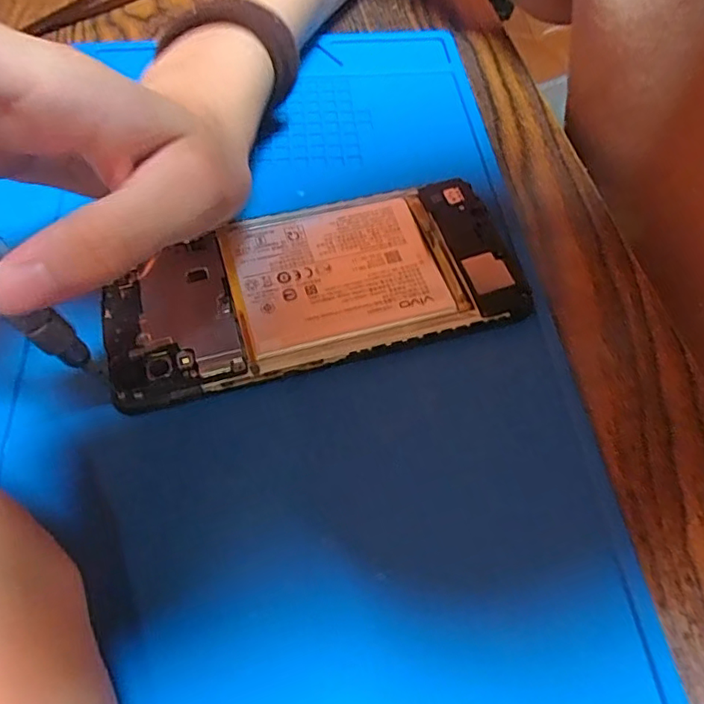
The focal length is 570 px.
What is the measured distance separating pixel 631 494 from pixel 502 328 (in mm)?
67

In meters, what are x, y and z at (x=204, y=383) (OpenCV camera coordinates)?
(-0.049, 0.010, 0.187)

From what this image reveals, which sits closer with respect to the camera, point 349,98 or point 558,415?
point 558,415

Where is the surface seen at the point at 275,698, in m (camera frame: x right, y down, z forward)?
(-0.020, 0.089, 0.149)

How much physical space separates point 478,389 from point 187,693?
4.92 inches

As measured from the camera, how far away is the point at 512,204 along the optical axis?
239 mm

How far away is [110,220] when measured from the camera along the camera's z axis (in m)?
0.131

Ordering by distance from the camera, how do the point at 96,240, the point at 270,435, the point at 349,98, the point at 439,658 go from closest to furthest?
the point at 96,240 < the point at 439,658 < the point at 270,435 < the point at 349,98

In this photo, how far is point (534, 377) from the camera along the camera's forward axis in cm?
20.2

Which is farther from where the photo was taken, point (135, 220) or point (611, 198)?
point (611, 198)

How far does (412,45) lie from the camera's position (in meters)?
0.299

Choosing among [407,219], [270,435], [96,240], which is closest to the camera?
[96,240]

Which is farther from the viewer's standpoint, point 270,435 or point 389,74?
point 389,74

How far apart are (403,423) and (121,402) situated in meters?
0.093

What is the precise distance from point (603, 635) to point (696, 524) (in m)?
0.048

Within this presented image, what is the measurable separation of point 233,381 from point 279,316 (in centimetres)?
2.8

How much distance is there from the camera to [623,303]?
22.1 centimetres

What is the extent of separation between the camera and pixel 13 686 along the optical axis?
0.107m

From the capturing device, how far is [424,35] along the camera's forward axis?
11.82 inches

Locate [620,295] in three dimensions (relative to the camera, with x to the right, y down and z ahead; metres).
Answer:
(0.102, -0.022, 0.223)

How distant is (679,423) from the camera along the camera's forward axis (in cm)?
19.6

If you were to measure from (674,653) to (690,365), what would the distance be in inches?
3.79

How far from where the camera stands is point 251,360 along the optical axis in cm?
19.1
